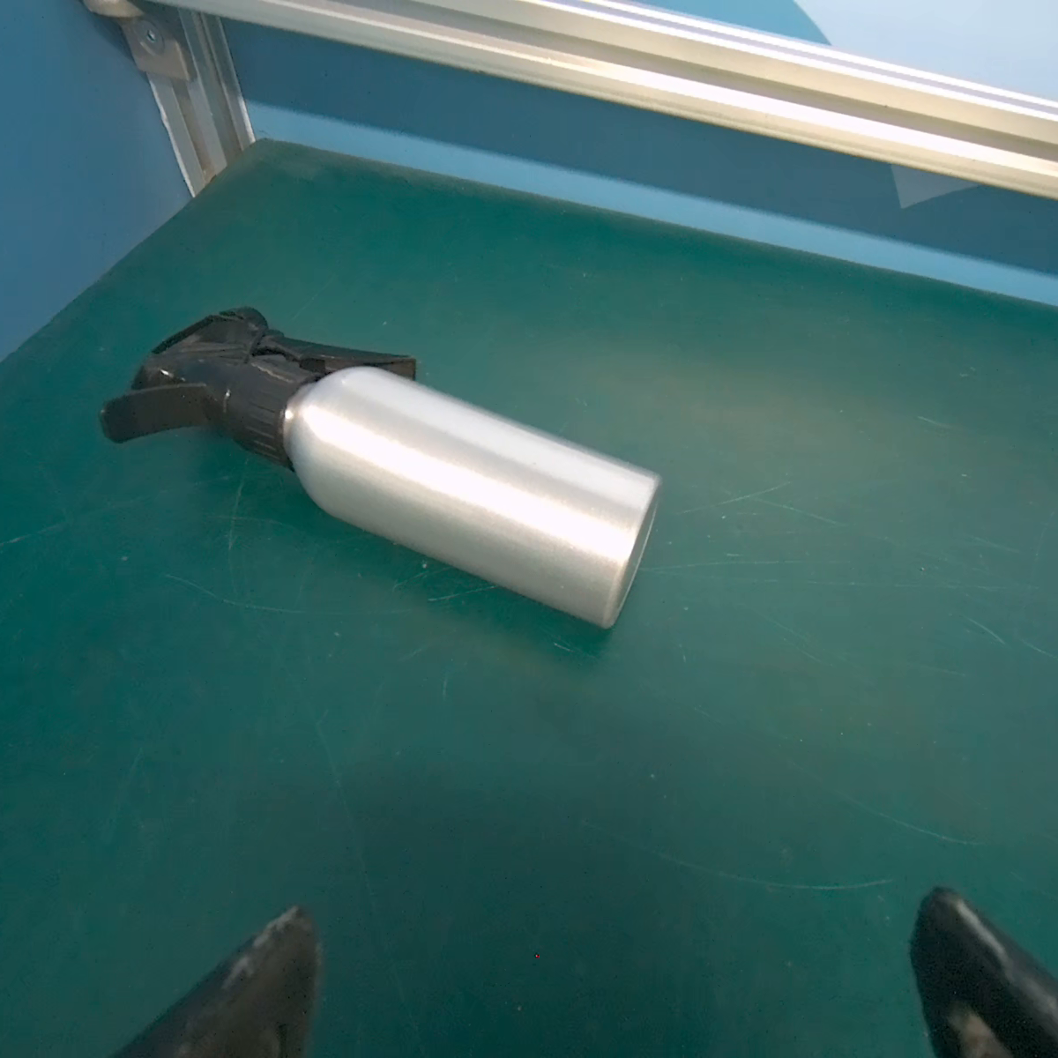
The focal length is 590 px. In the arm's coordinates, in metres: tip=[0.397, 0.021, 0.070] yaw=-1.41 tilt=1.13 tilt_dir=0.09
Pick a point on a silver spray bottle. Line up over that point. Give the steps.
Silver spray bottle: pixel (475, 503)
Where the gripper would land: (573, 975)
Offset right in the image ~ -0.033 m
Offset up in the image ~ 0.096 m
Image right, in the arm's axes = (cos(yaw), sin(yaw)) = (cos(-1.41), sin(-1.41)) = (0.160, -0.987)
Image up, in the arm's axes = (-sin(yaw), cos(yaw)) = (0.987, 0.160)
Move = offset right * image right + offset up * image up = -0.033 * (0.160, -0.987) + 0.096 * (0.987, 0.160) = (0.089, 0.048) m
New position = tip + move = (0.397, 0.021) + (0.089, 0.048) = (0.486, 0.069) m
Length of the move = sqrt(0.089**2 + 0.048**2) = 0.101 m
Already lined up (within 0.02 m)? 0.101 >= 0.02, so no
